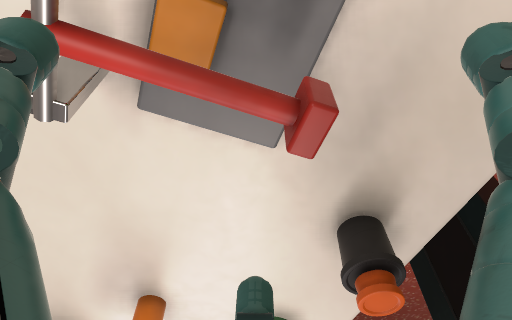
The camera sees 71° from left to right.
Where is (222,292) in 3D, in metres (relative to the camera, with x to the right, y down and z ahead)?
(-0.051, 0.201, 0.543)

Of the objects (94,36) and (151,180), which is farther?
(151,180)

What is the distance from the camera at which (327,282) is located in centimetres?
52.6

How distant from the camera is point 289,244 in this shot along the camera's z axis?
47.5cm

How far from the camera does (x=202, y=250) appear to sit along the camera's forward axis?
1.587 feet

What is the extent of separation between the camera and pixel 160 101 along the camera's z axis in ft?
1.077

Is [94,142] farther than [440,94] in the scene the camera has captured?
Yes

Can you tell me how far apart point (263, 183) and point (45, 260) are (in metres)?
0.334

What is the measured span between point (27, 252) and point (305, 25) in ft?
0.881

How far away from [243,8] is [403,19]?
0.135 m

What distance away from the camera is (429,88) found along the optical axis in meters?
0.338

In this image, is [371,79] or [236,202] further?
[236,202]

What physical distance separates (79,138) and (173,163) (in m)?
0.099

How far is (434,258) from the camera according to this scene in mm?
761

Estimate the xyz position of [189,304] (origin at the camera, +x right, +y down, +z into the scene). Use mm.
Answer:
(-105, 227, 563)

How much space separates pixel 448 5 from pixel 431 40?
2.9 cm

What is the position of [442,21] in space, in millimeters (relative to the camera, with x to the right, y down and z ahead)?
(157, -116, 301)

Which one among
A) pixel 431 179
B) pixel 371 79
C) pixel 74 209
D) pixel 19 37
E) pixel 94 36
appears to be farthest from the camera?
pixel 74 209

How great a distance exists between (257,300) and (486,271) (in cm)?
12.9

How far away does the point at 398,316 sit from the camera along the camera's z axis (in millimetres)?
1995

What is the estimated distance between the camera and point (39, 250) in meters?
0.486

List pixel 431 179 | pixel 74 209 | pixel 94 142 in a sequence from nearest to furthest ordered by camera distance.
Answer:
1. pixel 94 142
2. pixel 431 179
3. pixel 74 209

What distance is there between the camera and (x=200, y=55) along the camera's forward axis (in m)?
0.283
